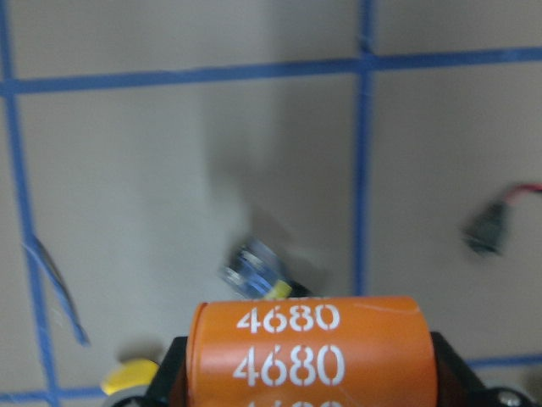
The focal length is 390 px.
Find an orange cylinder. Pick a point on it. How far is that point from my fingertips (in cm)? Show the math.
Where the fingertips would meet: pixel (303, 346), depth ≈ 16.0 cm
Orange cylinder: pixel (303, 352), depth ≈ 12.6 cm
Forward = object depth - fingertip depth = 12.6 - 16.0 = -3.4 cm
Right of the fingertips ≈ -0.3 cm
Down from the fingertips ≈ -1.0 cm
Distance = √(forward² + right² + down²) = √((-3.4)² + (-0.3)² + (-1.0)²) = 3.6 cm
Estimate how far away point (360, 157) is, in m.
0.324
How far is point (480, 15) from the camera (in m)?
0.305
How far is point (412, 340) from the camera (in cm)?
12.9
